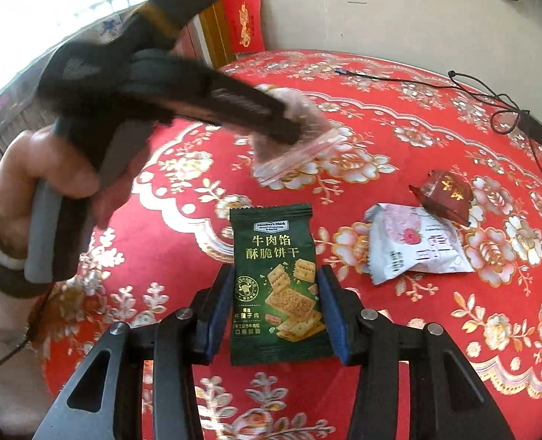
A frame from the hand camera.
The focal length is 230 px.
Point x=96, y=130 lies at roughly 2.6in from the camera.
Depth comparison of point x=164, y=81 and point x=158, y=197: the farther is point x=158, y=197.
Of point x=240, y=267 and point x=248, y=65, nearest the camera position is point x=240, y=267.
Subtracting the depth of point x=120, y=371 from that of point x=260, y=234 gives 3.5in.
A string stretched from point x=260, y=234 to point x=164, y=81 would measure 3.8in.
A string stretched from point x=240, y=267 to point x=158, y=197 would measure 5.7in.
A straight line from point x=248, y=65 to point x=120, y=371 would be 24.0in long.
